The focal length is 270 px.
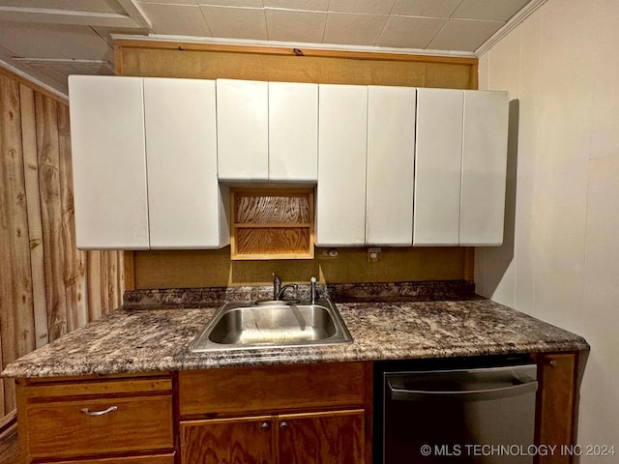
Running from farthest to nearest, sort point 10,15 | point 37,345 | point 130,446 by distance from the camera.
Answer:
point 37,345
point 10,15
point 130,446

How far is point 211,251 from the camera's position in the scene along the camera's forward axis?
5.40ft

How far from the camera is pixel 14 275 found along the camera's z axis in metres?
1.87

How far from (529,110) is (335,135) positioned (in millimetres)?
976

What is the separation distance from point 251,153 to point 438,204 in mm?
985

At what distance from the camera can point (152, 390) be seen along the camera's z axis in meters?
1.00

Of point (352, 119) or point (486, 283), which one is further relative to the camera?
point (486, 283)

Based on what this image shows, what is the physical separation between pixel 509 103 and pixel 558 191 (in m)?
0.57

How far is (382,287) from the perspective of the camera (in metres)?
1.74

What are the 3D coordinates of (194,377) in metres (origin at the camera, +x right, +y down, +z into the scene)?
(-0.42, 0.54, 1.01)

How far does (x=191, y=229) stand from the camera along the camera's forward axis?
4.38ft

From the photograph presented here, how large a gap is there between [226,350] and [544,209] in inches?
60.8

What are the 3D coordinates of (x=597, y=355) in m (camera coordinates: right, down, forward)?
(1.13, 0.48, 1.07)

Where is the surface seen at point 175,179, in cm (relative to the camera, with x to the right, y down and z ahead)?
(-64, -25, 131)

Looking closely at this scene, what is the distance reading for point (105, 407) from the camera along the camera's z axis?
987 millimetres

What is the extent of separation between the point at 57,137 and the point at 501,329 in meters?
3.30

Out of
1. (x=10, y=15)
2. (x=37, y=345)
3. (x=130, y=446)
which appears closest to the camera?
(x=130, y=446)

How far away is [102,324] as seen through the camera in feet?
4.32

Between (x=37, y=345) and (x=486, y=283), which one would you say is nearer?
(x=486, y=283)

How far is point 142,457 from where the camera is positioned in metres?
1.01

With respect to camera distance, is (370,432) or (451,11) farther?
(451,11)

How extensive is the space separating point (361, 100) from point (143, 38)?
127cm

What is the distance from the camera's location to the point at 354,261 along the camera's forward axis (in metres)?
1.74
